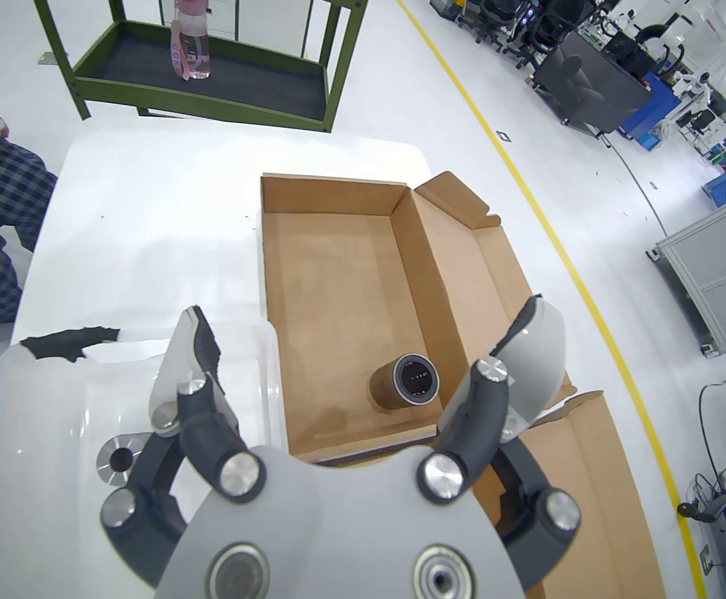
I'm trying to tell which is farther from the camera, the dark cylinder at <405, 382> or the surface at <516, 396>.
The dark cylinder at <405, 382>
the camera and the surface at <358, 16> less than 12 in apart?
No
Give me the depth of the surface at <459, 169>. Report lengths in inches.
64.1 in
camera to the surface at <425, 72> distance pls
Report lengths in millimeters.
2078 mm
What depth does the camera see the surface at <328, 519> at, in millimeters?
51 mm
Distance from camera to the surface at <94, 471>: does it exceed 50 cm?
No
